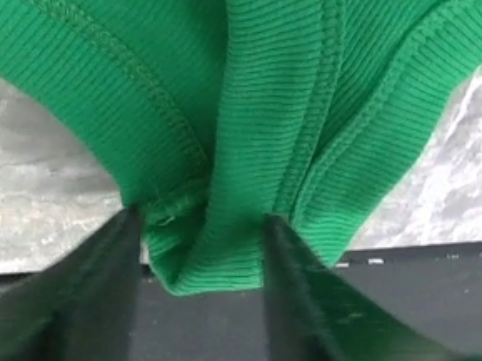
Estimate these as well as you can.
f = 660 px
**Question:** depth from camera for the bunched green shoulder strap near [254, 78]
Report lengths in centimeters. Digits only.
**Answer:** 12.7

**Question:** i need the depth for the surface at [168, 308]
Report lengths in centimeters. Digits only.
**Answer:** 19.6

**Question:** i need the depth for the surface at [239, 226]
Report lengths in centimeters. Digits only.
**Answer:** 14.7

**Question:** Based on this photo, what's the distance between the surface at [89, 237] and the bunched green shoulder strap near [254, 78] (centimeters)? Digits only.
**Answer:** 4.4

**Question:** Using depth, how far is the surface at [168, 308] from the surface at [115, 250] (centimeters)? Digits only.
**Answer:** 8.2

